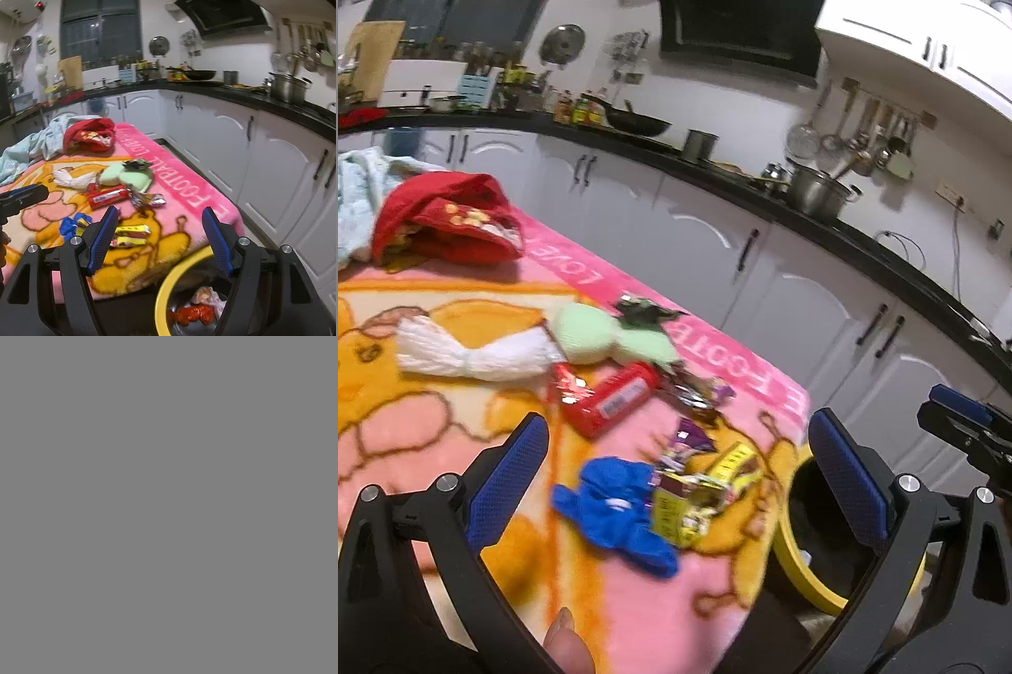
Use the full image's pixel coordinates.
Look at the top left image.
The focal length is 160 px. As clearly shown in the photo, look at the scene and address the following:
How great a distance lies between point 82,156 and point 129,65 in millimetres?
1816

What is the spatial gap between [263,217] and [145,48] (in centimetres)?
229.7

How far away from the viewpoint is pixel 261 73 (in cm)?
94.3

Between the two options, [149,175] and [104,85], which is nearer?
[149,175]

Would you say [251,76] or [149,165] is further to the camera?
[251,76]

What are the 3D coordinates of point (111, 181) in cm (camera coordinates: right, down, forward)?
(-13.9, 3.1, 36.9)

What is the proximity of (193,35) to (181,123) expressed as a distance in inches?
52.36

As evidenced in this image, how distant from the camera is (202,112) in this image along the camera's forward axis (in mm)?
1024

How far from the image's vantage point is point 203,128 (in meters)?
1.07

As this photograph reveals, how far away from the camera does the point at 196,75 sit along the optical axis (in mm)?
1218

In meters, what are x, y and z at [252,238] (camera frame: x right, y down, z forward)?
(0.521, 0.427, 0.801)

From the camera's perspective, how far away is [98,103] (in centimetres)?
134.8

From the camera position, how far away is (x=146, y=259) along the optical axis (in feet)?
0.73

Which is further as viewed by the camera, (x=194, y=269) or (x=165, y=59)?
(x=165, y=59)

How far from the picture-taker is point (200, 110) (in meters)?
1.05

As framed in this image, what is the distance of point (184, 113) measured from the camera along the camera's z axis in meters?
1.26

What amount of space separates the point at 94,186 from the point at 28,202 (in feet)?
0.74
